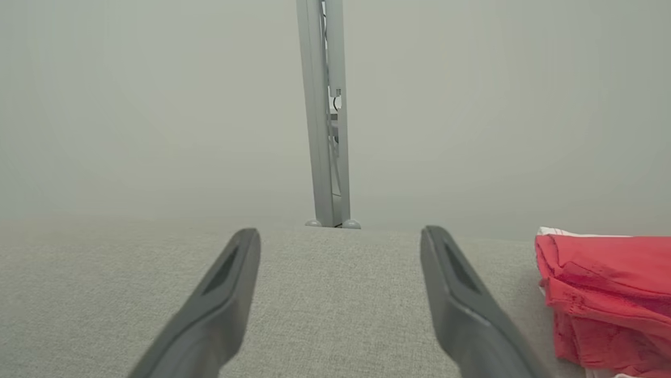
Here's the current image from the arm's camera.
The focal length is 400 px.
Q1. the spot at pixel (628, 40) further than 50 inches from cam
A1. nope

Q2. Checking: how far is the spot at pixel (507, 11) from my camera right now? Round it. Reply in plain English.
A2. It's about 24 inches away.

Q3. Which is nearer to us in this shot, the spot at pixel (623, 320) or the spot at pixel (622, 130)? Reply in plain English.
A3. the spot at pixel (623, 320)

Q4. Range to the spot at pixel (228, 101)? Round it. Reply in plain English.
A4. It's roughly 31 inches from the lens.

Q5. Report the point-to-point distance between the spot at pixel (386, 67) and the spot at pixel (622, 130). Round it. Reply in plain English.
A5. My estimate is 15 inches.

